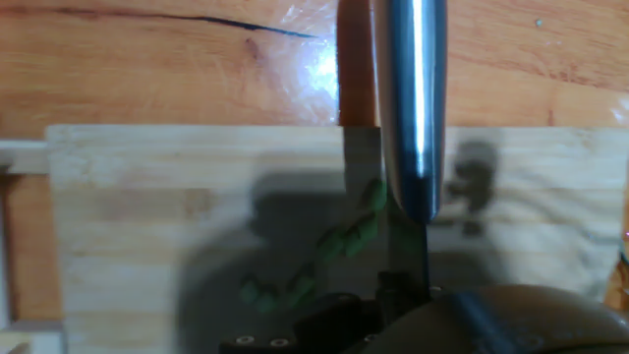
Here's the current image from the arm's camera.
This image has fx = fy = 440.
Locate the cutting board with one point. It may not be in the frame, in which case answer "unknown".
<147, 197>
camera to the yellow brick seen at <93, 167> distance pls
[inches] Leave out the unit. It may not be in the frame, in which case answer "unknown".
unknown
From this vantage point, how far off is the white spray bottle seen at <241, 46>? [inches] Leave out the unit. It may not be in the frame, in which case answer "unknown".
unknown
